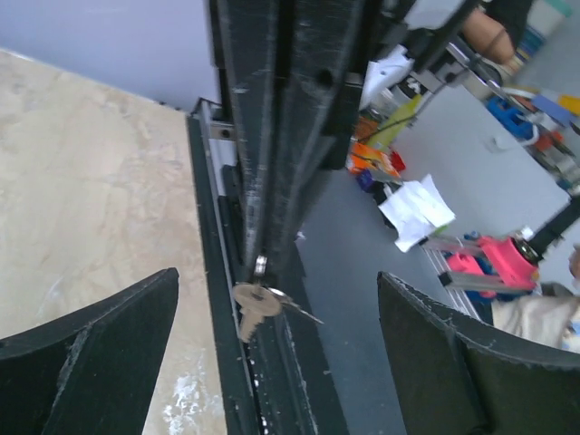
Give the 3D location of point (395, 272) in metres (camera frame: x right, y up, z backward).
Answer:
(0.200, -0.104, -0.708)

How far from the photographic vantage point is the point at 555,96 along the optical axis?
7.451 feet

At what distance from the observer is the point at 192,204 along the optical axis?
20.74 inches

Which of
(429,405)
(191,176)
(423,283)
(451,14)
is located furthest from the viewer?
(423,283)

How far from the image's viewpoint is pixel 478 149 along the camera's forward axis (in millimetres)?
2550

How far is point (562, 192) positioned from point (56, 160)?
2.512 m

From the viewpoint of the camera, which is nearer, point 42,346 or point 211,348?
point 42,346

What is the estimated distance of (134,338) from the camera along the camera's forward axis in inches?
4.19

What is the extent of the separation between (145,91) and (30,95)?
0.689 feet

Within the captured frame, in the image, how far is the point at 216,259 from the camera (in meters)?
0.486

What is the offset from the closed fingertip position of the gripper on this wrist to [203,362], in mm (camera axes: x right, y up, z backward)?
(-93, -131, -236)

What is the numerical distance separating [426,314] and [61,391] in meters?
0.088

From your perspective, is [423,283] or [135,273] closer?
[135,273]

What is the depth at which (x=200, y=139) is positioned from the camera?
644mm

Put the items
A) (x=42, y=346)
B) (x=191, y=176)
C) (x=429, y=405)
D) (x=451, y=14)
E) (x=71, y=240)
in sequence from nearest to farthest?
(x=42, y=346)
(x=429, y=405)
(x=71, y=240)
(x=451, y=14)
(x=191, y=176)

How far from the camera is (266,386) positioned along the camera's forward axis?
1.320 ft

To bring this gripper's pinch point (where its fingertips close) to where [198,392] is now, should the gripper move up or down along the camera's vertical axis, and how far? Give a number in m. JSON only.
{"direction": "down", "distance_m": 0.153}

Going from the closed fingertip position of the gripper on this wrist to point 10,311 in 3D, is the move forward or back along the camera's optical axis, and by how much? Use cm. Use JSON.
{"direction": "forward", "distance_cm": 16.6}

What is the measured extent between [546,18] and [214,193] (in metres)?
2.882

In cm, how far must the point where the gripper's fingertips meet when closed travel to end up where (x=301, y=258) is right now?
42.7

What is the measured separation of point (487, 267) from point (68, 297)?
988mm

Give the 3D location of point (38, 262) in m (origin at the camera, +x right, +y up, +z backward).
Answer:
(-0.261, -0.043, -0.354)

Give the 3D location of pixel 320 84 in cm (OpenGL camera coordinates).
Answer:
(0.9, 5.1, -13.2)

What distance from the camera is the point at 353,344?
1.695 feet

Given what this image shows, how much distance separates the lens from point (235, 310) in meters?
0.450

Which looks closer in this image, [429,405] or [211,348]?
[429,405]

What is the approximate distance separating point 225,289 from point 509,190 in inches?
94.35
